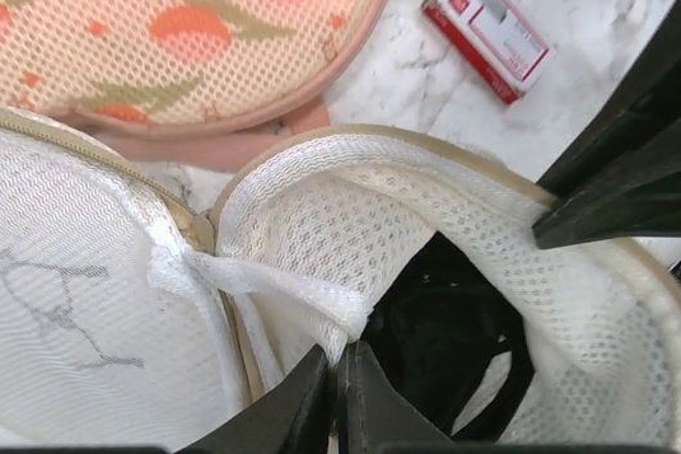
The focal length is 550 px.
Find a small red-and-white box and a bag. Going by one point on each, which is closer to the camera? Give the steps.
Small red-and-white box: pixel (469, 8), depth ≈ 28.1 cm
Bag: pixel (35, 289), depth ≈ 19.1 cm
Compare the depths: 19.1 < 28.1
Closer to the camera: bag
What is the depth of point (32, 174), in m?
0.17
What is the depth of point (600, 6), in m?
0.32
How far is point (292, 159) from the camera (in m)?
0.14
